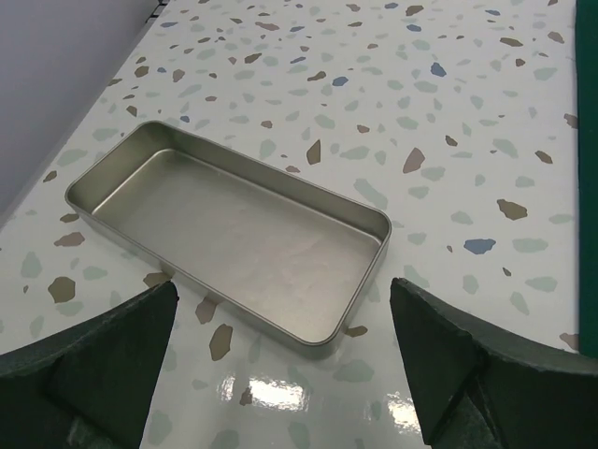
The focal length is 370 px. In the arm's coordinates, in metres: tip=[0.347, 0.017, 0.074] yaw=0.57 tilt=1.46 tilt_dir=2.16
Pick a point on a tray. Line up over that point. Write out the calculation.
Tray: at (275, 245)
Going straight down, the gripper lands at: (299, 337)
Error right in the image ≈ -0.016 m
Error up in the image ≈ 0.062 m
Image right, in the arm's axes = (cos(yaw), sin(yaw)) = (cos(0.57), sin(0.57)) = (0.842, 0.540)
Image up, in the arm's axes = (-sin(yaw), cos(yaw)) = (-0.540, 0.842)
Move = error right × image right + error up × image up = -0.016 × (0.842, 0.540) + 0.062 × (-0.540, 0.842) = (-0.047, 0.044) m
Target = tip + move = (0.347, 0.017) + (-0.047, 0.044) = (0.300, 0.061) m
Length of the move = √((-0.047)² + 0.044²) = 0.064 m
Lined up before moving (within 0.02 m)? 0.064 ≥ 0.02, so no
